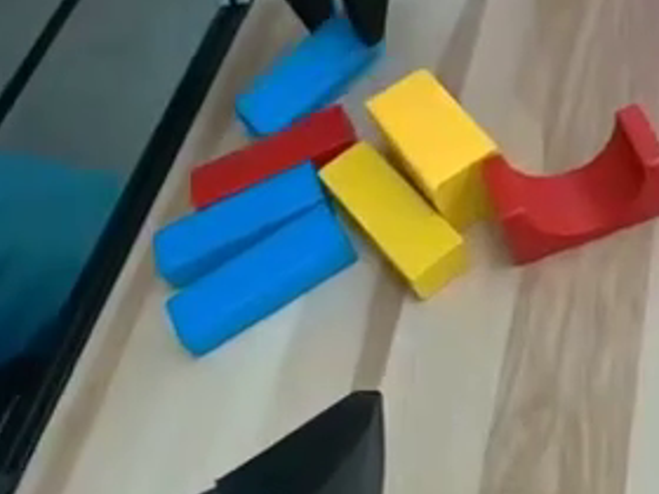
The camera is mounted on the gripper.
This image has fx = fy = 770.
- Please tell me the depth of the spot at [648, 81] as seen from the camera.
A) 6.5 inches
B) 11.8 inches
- B) 11.8 inches
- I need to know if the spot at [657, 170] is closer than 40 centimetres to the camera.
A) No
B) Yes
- B) Yes
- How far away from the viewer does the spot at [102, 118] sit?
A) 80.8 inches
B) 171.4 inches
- A) 80.8 inches
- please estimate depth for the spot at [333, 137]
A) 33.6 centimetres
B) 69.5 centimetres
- A) 33.6 centimetres
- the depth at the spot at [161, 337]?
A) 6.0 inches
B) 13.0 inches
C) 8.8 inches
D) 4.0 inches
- B) 13.0 inches
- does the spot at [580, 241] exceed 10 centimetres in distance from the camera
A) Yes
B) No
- A) Yes
